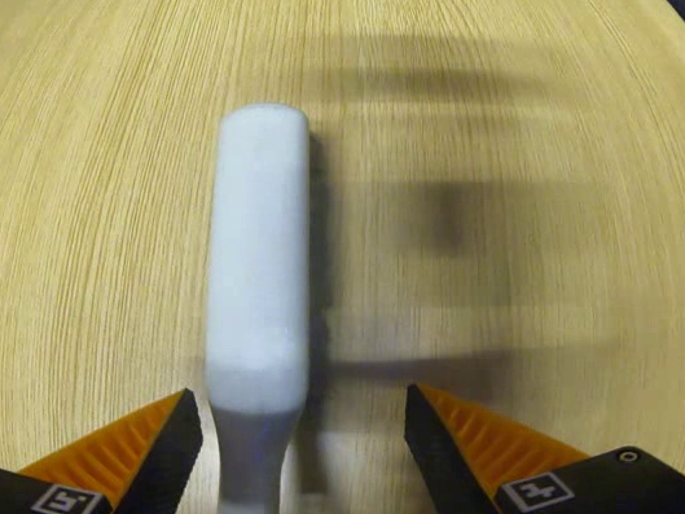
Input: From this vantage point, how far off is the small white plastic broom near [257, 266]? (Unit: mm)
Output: roughly 135 mm
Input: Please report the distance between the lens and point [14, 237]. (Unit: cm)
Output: roughly 18.9 cm
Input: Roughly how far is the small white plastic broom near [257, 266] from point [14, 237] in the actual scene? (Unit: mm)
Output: roughly 173 mm
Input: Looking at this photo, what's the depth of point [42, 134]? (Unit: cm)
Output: roughly 20.5 cm
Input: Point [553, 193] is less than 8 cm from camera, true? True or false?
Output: false
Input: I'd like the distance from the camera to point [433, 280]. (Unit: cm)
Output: roughly 18.4 cm
